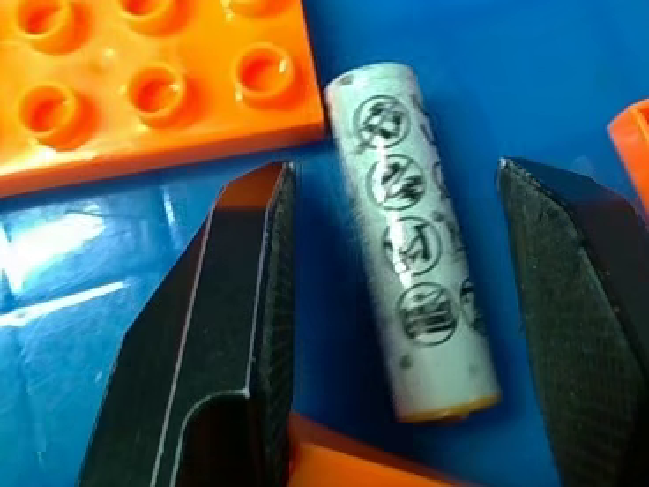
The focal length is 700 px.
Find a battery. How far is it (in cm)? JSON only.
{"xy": [431, 327], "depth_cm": 9.2}
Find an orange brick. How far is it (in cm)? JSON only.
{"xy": [66, 83], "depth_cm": 10.4}
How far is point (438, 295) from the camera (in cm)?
9.3
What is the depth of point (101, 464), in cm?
5.8
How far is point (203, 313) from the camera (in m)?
0.070
